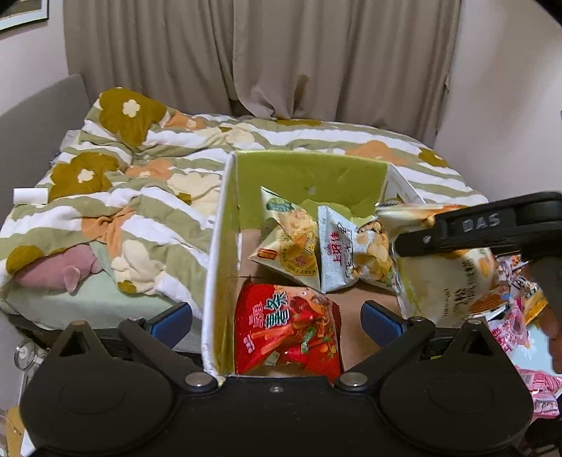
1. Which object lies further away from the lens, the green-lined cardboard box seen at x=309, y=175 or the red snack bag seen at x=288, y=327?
the green-lined cardboard box
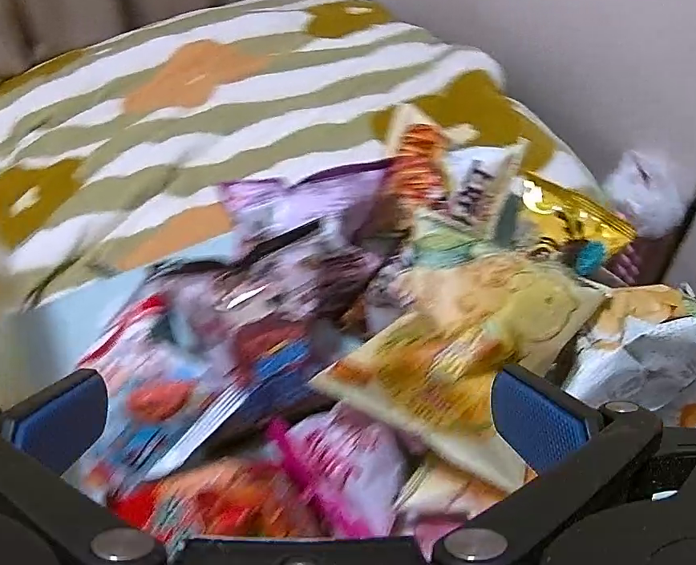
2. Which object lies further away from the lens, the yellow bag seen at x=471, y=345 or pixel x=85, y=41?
pixel x=85, y=41
